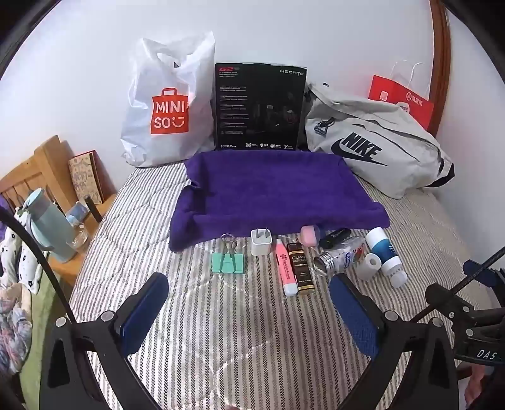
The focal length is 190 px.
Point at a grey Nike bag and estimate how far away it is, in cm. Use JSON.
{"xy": [376, 148], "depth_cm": 35.0}
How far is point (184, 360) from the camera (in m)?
0.166
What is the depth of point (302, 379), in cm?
15.3
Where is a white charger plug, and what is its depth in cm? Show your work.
Location: (260, 242)
Opposite edges: (261, 229), (261, 255)
Size in pixels = 255 - 229 = 26 px
Physical size ≈ 3.7 cm
Distance from the camera = focal length · physical size / size in pixels = 190 · 3.7 / 26 = 27.0 cm
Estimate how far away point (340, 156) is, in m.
0.413
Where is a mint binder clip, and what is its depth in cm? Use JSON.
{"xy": [228, 261], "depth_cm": 25.0}
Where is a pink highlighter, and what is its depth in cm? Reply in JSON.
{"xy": [286, 268], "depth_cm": 24.6}
